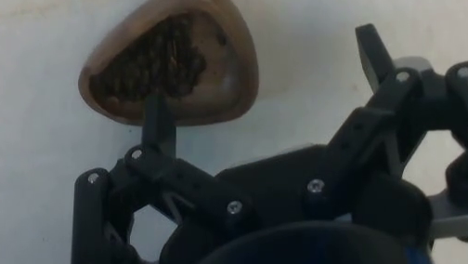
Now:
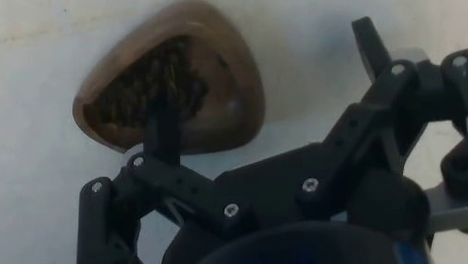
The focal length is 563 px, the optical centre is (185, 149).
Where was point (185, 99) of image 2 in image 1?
[184, 74]
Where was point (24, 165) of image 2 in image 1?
[23, 138]
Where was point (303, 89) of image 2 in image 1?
[293, 68]
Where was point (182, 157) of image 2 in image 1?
[178, 129]
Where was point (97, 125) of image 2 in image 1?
[101, 97]
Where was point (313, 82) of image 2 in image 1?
[302, 61]
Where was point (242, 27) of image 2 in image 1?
[241, 7]
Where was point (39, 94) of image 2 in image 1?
[44, 67]
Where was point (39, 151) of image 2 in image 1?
[39, 123]
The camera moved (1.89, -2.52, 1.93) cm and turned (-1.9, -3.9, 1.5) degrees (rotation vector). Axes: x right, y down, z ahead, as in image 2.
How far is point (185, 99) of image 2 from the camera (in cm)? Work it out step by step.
In image 1: (184, 74)
Lens distortion: small
Without the rotation = (184, 74) rotated by (1.9, 3.9, -1.5) degrees = (220, 54)
Disparity in y = 54 - 99 = -45 px
Pixels from centre = 54 - 149 = -95 px
Depth = (focal length * move down - pixels from centre * move ahead) / disparity = (563 * (-2.52) - (-95) * 1.93) / (-45) = (-1418.76 - (-183.35)) / (-45) = -1235.41 / (-45) = 27.5 cm
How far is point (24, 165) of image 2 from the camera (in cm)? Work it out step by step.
In image 1: (23, 138)
Lens distortion: small
Without the rotation = (23, 138) rotated by (1.9, 3.9, -1.5) degrees = (63, 123)
Disparity in y = 123 - 165 = -42 px
Pixels from centre = 123 - 149 = -26 px
Depth = (focal length * move down - pixels from centre * move ahead) / disparity = (563 * (-2.52) - (-26) * 1.93) / (-42) = (-1418.76 - (-50.18)) / (-42) = -1368.58 / (-42) = 32.6 cm
